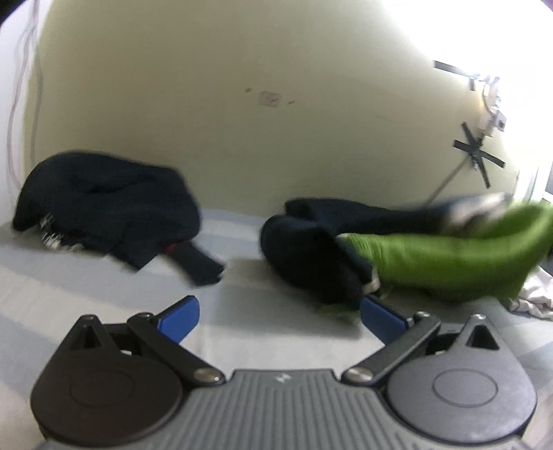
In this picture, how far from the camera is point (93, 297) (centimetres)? 16.4 cm
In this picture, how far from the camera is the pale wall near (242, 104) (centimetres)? 32.7 cm
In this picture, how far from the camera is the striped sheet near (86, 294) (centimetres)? 16.4 cm
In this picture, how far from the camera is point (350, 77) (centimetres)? 32.6 cm
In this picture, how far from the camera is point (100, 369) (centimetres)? 5.3 cm
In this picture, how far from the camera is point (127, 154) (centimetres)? 33.1 cm
